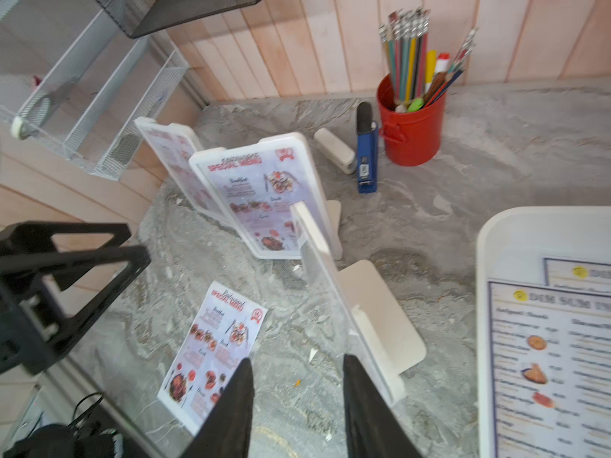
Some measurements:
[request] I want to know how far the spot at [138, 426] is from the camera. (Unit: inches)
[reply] Roughly 17.6 in.
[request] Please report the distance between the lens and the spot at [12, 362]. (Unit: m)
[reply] I'd say 0.158 m.
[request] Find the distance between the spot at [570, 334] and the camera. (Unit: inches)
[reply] Roughly 11.7 in.
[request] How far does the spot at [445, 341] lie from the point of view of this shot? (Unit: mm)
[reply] Roughly 338 mm.
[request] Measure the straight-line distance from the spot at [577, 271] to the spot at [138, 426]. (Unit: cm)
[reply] About 69.3 cm apart.
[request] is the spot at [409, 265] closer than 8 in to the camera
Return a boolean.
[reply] False
